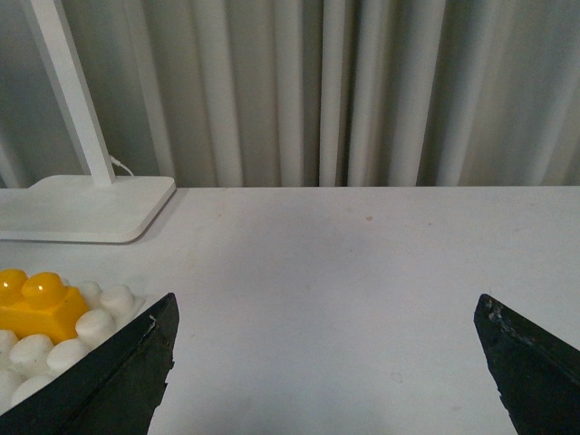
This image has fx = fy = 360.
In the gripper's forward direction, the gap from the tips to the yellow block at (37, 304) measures 0.120 metres.
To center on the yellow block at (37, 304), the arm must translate left.
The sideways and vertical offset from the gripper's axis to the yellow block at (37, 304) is 0.194 metres to the left and 0.114 metres down.
